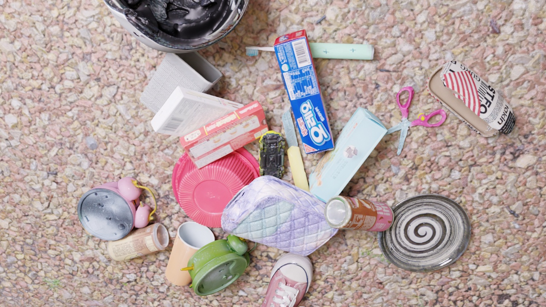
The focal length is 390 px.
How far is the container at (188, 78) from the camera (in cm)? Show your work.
Endpoints: (201, 55), (154, 113)
True span ≈ 13.2 cm
Span in pixels = √((201 − 154)² + (113 − 55)²) = 75 px
Depth = focal length × true span / span in pixels = 390 × 13.2 / 75 = 68.6 cm
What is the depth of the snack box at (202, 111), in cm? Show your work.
Endpoints: (150, 123), (243, 105)
True span ≈ 16.3 cm
Span in pixels = √((243 − 150)² + (123 − 105)²) = 95 px
Depth = focal length × true span / span in pixels = 390 × 16.3 / 95 = 66.9 cm
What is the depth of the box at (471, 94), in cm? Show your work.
Endpoints: (435, 70), (511, 131)
True span ≈ 17.0 cm
Span in pixels = √((511 − 435)² + (131 − 70)²) = 97 px
Depth = focal length × true span / span in pixels = 390 × 17.0 / 97 = 68.4 cm
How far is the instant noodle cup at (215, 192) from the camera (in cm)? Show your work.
Endpoints: (171, 175), (259, 175)
True span ≈ 17.3 cm
Span in pixels = 259 − 171 = 88 px
Depth = focal length × true span / span in pixels = 390 × 17.3 / 88 = 76.7 cm
